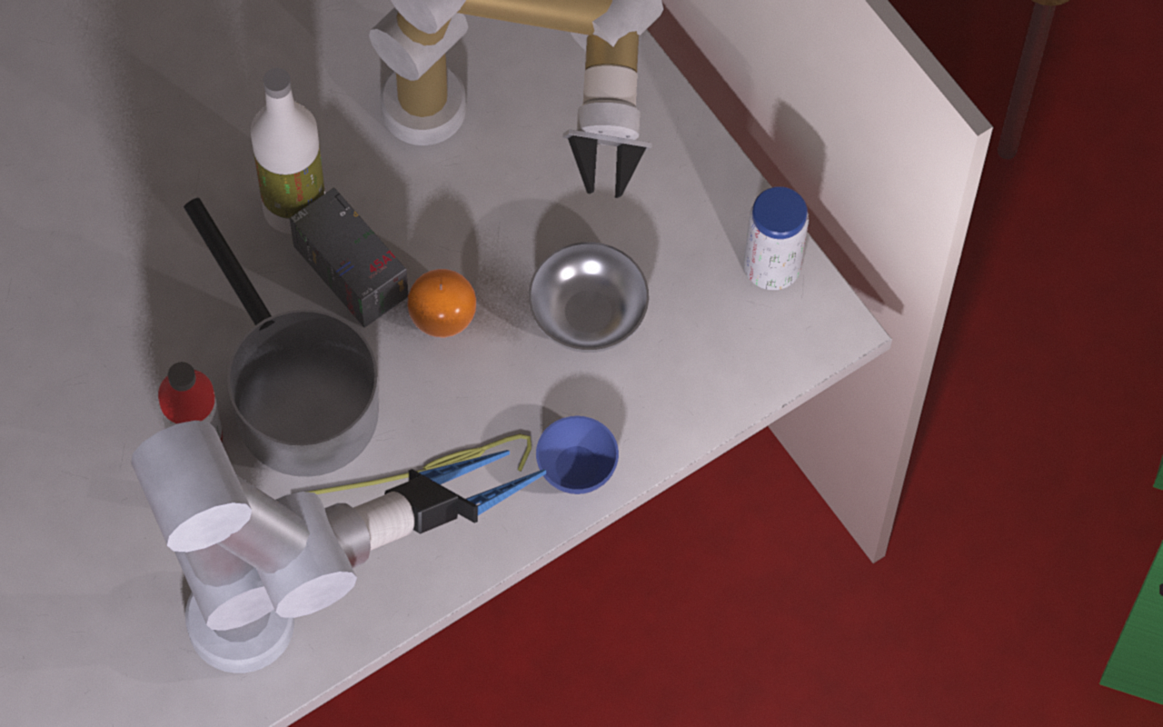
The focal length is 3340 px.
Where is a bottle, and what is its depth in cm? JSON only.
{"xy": [285, 153], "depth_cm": 378.5}
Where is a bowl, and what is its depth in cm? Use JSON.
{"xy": [577, 454], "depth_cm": 383.7}
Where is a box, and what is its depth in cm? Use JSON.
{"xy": [349, 257], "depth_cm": 386.4}
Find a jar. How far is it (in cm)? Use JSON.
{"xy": [776, 238], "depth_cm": 381.4}
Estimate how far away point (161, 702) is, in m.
3.709
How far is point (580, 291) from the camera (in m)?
3.926
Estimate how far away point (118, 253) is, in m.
3.945
